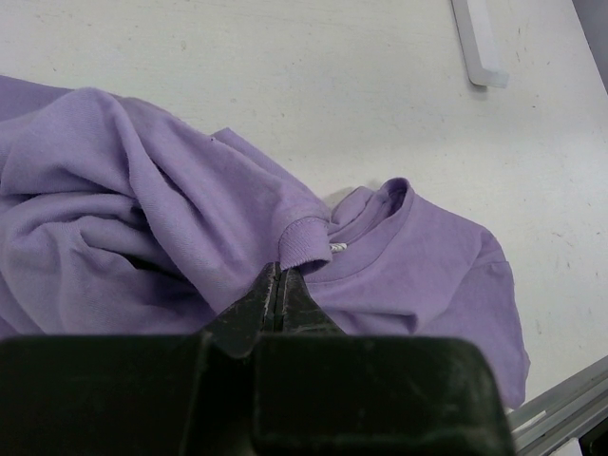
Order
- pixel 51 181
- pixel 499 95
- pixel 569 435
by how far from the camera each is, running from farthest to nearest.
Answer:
pixel 499 95
pixel 569 435
pixel 51 181

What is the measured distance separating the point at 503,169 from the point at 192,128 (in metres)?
0.347

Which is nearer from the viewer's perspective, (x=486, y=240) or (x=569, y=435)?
(x=486, y=240)

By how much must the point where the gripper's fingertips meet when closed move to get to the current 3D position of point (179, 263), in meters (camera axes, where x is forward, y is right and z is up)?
(0.034, -0.053, 0.001)

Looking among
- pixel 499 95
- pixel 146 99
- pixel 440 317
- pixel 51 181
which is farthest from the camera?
pixel 499 95

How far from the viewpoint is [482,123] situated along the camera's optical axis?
40.6 centimetres

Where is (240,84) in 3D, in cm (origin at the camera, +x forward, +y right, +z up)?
(29.2, -4.4, 11.6)

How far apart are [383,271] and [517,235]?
8.30 inches

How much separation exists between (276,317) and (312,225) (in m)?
0.090

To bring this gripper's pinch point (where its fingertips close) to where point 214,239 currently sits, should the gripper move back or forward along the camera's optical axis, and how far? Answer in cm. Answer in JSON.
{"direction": "forward", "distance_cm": 4.0}

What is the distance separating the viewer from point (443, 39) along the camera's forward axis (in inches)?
16.14

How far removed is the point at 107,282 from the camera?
0.182m

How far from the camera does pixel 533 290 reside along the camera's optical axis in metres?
0.381

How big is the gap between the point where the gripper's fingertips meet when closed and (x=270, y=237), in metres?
0.040

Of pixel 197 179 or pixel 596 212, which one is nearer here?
pixel 197 179

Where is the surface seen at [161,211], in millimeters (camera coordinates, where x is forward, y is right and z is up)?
(184, -66, 10)

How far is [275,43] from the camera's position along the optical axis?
1.031 ft

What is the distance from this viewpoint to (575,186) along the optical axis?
45.5cm

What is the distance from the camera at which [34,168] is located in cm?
17.7

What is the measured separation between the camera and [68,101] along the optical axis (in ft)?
0.602

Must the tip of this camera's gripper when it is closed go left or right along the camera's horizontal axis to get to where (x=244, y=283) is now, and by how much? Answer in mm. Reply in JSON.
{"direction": "left", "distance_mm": 20}

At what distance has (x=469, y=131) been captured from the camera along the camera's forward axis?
39.5 centimetres

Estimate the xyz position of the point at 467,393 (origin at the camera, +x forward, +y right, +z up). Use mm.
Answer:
(31, 14, -14)

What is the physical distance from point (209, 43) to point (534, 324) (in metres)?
0.397

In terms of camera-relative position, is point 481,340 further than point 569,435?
No

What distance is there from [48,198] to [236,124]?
14.0cm

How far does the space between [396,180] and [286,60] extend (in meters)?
0.138
